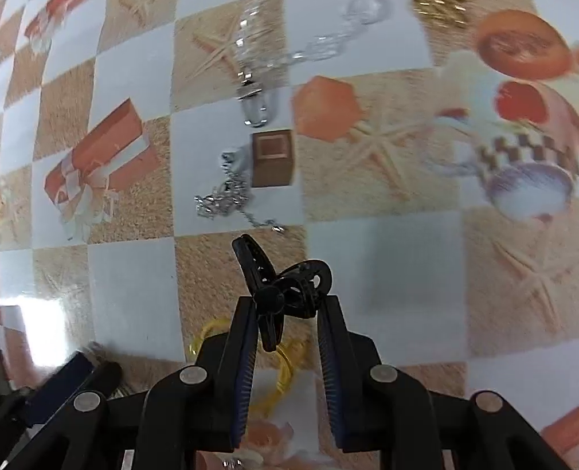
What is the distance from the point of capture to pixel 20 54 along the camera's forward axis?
8.83 inches

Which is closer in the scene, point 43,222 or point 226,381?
point 226,381

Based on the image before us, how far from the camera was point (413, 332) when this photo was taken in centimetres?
13.7

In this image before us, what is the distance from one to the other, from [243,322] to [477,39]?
0.511ft

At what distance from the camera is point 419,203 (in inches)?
5.41

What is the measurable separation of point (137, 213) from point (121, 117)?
0.060 m

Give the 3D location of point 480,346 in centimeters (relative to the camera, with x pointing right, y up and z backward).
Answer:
(8.1, -4.8, -12.9)

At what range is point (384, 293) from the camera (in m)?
0.141

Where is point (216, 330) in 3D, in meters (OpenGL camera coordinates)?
(-0.035, -0.046, -0.162)

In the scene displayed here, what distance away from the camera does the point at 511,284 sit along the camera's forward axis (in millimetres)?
126

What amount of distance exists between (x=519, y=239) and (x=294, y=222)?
0.098m

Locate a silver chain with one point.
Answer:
(226,194)

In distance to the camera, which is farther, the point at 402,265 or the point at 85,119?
the point at 85,119

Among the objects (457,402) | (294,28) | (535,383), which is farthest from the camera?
(294,28)

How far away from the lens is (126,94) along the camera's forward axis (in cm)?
18.1

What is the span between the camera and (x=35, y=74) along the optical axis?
0.214m

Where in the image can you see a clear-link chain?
(323,44)

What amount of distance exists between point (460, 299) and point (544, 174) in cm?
6.6

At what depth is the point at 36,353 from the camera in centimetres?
20.6
